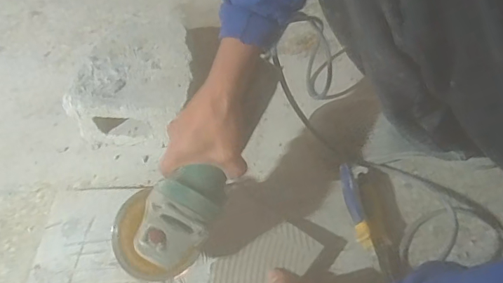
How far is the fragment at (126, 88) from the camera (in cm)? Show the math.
Opposite edges: (130, 18), (129, 145)
Real span ≈ 21.1 cm
Span in the image = √((130 - 129)² + (145 - 18)²) = 127 px
Focal length ≈ 430 px
Depth = focal length × real span / span in the image = 430 × 21.1 / 127 = 71.4 cm
